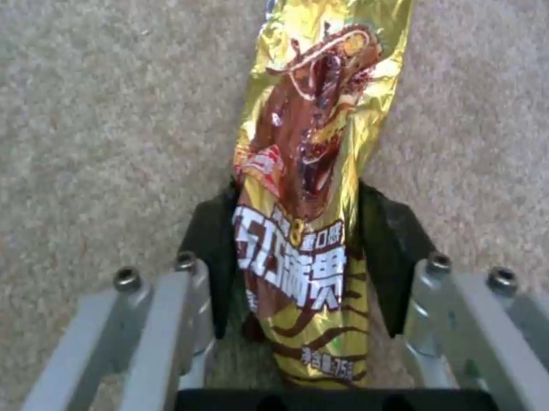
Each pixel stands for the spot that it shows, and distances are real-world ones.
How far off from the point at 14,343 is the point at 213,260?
79mm

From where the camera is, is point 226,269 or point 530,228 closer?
point 226,269

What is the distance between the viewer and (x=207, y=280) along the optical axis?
8.2cm

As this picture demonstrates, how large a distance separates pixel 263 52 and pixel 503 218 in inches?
5.74

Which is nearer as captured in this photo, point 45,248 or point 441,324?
point 441,324

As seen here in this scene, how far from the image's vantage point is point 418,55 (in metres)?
0.175

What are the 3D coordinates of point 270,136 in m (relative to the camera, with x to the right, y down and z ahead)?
(-0.002, -0.021, 0.114)

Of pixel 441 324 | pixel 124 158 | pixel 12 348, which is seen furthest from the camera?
pixel 124 158

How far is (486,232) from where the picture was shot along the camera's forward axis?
0.497ft

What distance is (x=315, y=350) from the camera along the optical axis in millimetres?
95

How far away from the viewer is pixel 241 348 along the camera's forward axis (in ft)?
0.387

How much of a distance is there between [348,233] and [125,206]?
93 mm

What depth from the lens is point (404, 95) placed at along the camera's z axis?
16.6 centimetres

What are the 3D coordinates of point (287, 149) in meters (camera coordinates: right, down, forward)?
(0.005, -0.017, 0.114)

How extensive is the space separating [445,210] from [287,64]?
0.103 metres

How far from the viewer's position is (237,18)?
0.518 ft

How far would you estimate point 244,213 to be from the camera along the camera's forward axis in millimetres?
101
